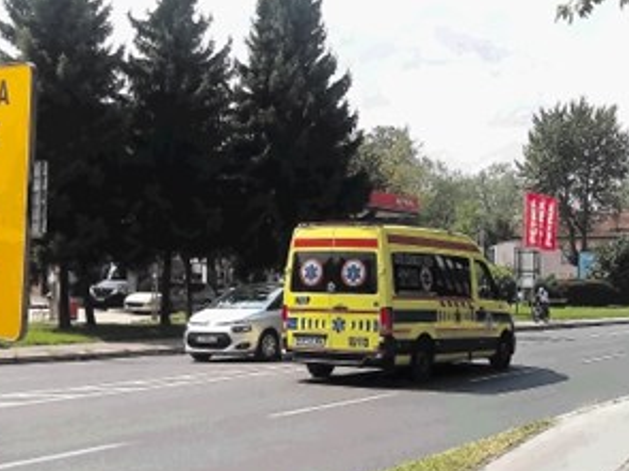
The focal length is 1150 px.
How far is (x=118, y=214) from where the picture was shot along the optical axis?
35885 millimetres

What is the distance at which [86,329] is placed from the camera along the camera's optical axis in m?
35.6

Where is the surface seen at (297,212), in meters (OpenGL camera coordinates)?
(-0.63, 0.87, -43.85)

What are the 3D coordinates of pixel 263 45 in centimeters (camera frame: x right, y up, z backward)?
(-202, 754, -4671)

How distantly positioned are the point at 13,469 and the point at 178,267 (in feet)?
198

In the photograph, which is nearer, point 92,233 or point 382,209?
point 92,233

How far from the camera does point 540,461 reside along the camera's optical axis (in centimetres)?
1026

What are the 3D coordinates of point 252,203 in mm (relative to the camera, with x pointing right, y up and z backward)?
(-2273, 1164, -42849)

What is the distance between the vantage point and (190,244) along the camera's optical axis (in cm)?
3833

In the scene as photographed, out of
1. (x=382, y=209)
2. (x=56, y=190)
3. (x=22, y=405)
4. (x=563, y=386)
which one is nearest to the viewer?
(x=22, y=405)

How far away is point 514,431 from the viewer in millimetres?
12491

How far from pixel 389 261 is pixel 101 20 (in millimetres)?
20248

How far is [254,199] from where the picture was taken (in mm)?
42889

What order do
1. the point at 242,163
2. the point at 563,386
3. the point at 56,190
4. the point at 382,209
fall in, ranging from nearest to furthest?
1. the point at 563,386
2. the point at 56,190
3. the point at 242,163
4. the point at 382,209

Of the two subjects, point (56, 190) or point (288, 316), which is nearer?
point (288, 316)

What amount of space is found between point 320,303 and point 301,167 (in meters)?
25.1

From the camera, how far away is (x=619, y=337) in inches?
1440

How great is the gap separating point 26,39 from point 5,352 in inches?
483

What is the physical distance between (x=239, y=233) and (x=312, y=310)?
75.8ft

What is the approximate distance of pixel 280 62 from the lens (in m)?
45.5

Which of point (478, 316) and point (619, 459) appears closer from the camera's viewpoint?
point (619, 459)

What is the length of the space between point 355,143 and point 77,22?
14445 mm

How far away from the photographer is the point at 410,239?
19341mm
